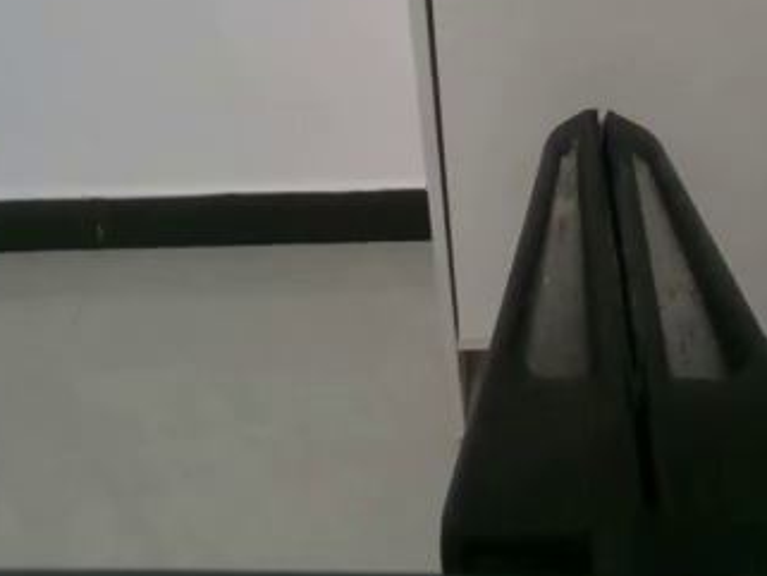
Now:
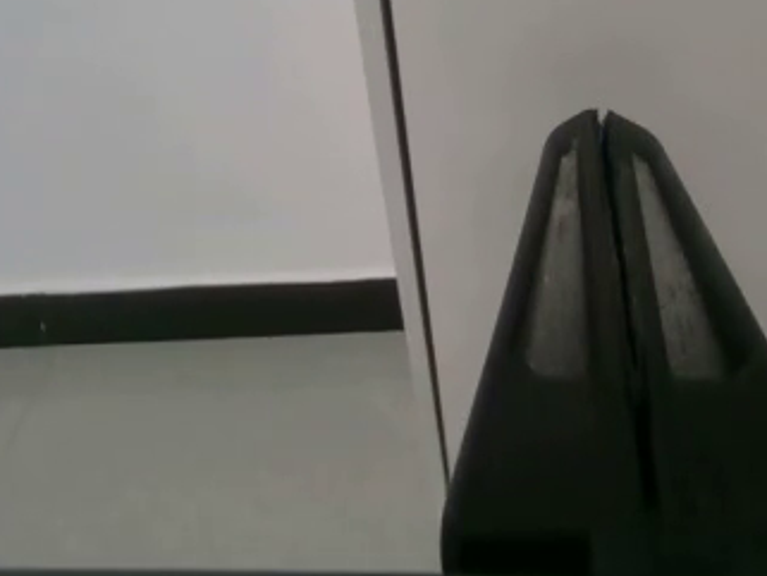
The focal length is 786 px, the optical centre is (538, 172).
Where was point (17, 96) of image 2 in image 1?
[92, 14]
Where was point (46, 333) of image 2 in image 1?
[103, 236]
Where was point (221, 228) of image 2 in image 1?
[260, 138]
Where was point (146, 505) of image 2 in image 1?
[198, 374]
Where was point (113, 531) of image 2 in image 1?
[170, 394]
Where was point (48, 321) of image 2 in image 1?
[105, 225]
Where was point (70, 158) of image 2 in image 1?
[133, 72]
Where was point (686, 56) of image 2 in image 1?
out of view
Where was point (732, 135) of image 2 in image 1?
out of view
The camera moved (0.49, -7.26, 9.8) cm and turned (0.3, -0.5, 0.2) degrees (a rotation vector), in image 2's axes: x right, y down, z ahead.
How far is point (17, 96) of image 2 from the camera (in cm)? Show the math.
In image 1: (92, 14)
Lens distortion: small
Corrected for the turn = (92, 14) rotated by (-0.3, 0.5, -0.2) degrees = (101, 21)
Disparity in x = 101 - 17 = 84 px
Pixels from centre = 101 - 538 = -437 px
Depth = (focal length * move right - pixels from centre * move ahead) / disparity = (786 * 0.49 - (-437) * 9.8) / 84 = (385.14 - (-4282.6)) / 84 = 4667.74 / 84 = 55.6 cm
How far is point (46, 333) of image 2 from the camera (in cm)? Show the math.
In image 1: (103, 236)
Lens distortion: small
Corrected for the turn = (103, 236) rotated by (-0.3, 0.5, -0.2) degrees = (112, 241)
Disparity in y = 241 - 333 = -92 px
Pixels from centre = 241 - 172 = 69 px
Depth = (focal length * move down - pixels from centre * move ahead) / disparity = (786 * (-7.26) - 69 * 9.8) / (-92) = (-5706.36 - 676.2) / (-92) = -6382.56 / (-92) = 69.4 cm
